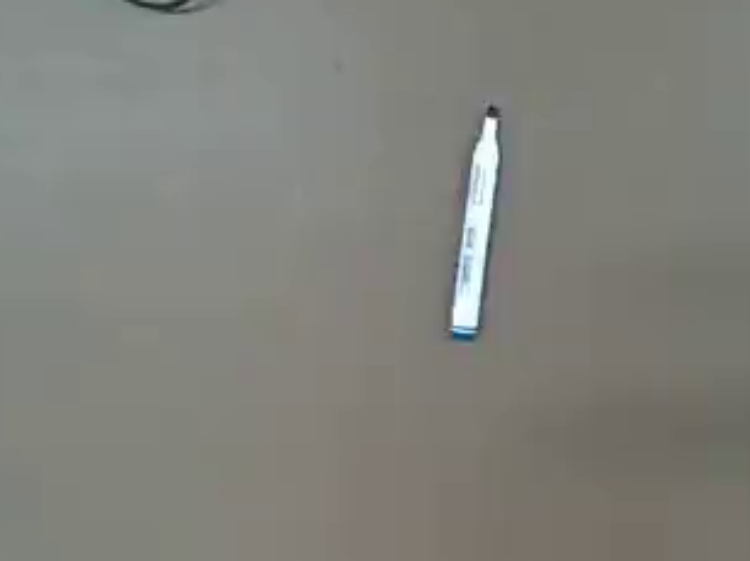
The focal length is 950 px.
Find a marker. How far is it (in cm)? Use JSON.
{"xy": [486, 158], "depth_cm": 55.8}
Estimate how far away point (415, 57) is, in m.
0.552
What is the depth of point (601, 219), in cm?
56.9
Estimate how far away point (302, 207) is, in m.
0.571
